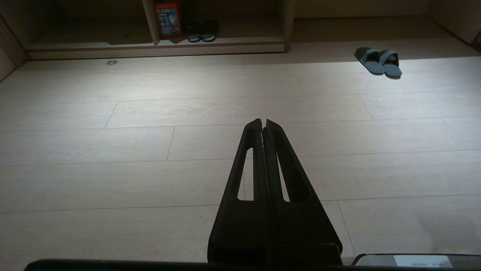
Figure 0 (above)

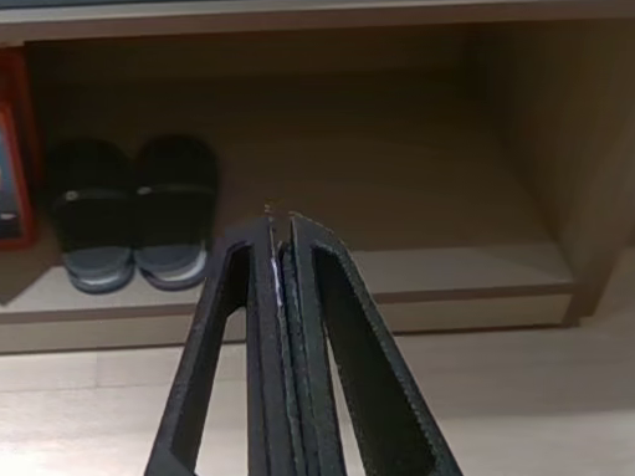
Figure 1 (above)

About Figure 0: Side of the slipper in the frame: right.
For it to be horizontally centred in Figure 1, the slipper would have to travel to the right.
